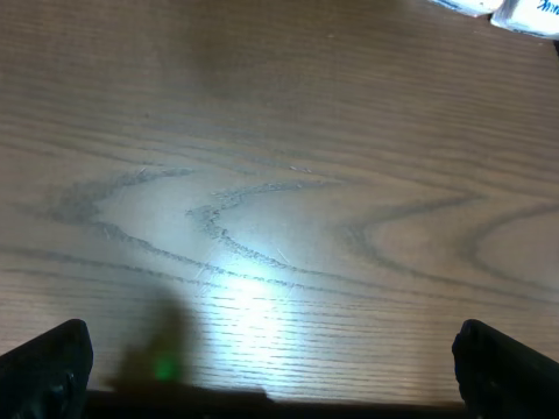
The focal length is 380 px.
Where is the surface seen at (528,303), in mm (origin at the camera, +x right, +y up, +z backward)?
(215, -81, -330)

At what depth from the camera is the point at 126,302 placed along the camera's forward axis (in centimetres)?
27.8

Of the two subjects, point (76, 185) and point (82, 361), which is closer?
point (82, 361)

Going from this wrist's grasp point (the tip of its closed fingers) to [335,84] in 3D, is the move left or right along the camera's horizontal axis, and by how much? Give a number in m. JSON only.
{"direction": "right", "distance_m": 0.042}

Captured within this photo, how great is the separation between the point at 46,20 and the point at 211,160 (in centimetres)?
12.9

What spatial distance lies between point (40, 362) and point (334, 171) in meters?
0.223

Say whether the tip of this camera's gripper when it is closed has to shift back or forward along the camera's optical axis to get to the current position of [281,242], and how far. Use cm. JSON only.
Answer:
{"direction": "forward", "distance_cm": 18.7}

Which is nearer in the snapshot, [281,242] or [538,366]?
[538,366]

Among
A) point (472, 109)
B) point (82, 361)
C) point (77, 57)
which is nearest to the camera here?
point (82, 361)

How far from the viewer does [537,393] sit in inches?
2.53

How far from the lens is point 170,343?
0.958 ft

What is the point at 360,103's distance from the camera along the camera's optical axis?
262 mm

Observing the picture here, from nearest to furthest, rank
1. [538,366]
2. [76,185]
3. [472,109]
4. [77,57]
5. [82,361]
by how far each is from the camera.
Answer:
1. [538,366]
2. [82,361]
3. [77,57]
4. [76,185]
5. [472,109]

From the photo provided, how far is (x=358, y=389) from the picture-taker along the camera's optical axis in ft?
1.080

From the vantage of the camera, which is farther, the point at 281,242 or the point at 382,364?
the point at 382,364

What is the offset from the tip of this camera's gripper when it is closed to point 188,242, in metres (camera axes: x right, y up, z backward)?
(-0.062, 0.010, -0.177)

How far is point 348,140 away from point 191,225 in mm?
126

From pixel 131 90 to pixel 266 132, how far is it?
3.59 inches

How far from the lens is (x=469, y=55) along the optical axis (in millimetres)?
263

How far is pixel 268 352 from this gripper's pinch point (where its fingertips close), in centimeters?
22.6

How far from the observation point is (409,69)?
260 mm

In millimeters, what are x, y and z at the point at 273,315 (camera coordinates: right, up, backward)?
(-5, -84, -298)

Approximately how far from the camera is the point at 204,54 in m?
0.239

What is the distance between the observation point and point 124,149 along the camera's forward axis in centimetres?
24.8

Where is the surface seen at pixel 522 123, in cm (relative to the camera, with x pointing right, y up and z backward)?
(18.0, 6.3, -28.3)

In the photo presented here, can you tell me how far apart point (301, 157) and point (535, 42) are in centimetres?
18.3

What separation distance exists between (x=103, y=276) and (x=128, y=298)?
25mm
